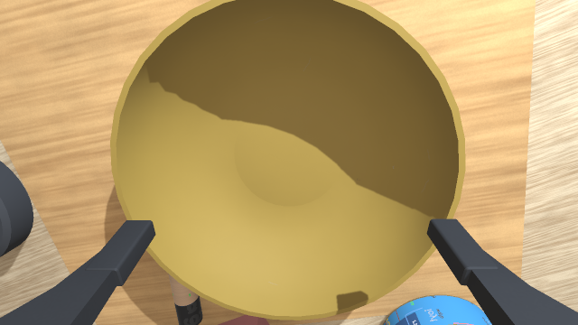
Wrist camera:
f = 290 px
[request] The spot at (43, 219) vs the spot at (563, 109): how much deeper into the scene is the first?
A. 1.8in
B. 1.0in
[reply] A
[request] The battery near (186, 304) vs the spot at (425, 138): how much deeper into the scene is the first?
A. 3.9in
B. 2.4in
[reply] B
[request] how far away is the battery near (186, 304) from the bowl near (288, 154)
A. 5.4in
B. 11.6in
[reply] A
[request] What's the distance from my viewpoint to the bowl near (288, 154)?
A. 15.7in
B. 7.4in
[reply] B
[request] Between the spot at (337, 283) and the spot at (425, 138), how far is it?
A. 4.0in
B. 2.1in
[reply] A
